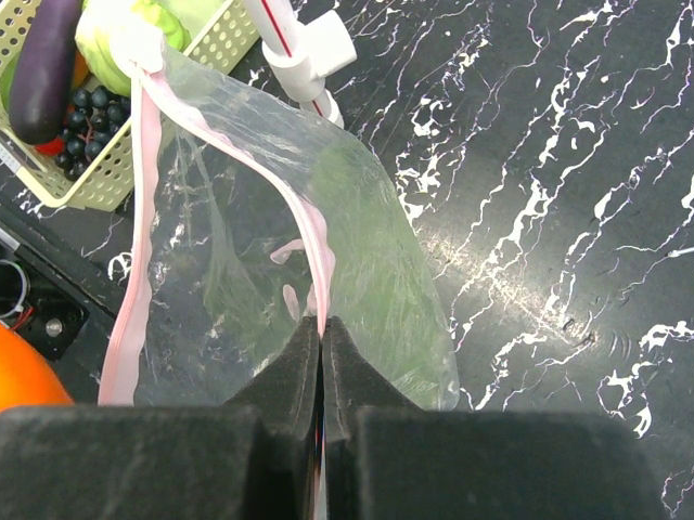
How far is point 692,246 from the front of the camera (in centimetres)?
42.7

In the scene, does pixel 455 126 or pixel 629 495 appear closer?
pixel 629 495

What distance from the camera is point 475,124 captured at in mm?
467

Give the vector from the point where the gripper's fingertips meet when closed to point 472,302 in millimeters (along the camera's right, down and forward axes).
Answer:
(126, 20, 302)

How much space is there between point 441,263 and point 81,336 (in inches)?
15.73

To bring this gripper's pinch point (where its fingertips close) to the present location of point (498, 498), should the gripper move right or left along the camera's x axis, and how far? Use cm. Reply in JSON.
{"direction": "right", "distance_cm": 1.8}

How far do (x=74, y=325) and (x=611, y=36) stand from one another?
2.051ft

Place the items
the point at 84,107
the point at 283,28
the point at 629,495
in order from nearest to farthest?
the point at 629,495 → the point at 283,28 → the point at 84,107

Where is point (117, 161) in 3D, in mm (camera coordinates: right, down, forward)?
(-232, -99, 464)

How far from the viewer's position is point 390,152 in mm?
477

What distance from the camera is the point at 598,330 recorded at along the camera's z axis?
43.2 cm

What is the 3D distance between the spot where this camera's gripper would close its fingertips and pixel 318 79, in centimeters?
25.4

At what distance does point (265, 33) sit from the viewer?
288mm

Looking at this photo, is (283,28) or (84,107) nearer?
(283,28)

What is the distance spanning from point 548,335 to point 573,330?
2.2 cm

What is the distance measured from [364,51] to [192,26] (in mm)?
199

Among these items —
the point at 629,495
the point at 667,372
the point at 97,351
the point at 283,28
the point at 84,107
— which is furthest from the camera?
the point at 97,351

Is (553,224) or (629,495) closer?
(629,495)

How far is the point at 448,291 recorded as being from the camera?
17.90 inches

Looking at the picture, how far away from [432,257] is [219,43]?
293 millimetres

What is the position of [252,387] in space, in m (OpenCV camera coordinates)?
(-0.018, 0.024, 0.089)

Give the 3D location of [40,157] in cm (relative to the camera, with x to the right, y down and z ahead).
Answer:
(-33.3, -11.1, 49.4)

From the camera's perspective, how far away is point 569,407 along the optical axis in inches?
16.86

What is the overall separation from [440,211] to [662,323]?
218 millimetres

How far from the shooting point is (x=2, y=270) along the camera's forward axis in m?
0.485

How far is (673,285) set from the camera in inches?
16.78

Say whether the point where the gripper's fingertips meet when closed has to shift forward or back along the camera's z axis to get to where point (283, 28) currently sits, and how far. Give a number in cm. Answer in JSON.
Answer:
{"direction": "forward", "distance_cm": 13.6}
